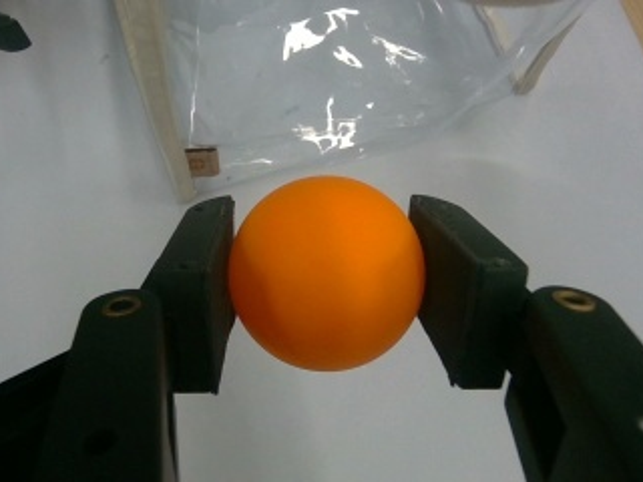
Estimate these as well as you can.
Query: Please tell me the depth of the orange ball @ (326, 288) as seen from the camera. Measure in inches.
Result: Depth: 3.3 in.
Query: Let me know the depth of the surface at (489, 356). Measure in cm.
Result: It's about 8.2 cm away.
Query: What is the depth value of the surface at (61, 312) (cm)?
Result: The depth is 26.6 cm.
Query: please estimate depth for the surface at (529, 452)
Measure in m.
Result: That's 0.071 m.
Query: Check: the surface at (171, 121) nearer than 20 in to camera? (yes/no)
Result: yes
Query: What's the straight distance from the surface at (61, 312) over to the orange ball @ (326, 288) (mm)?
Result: approx 249 mm
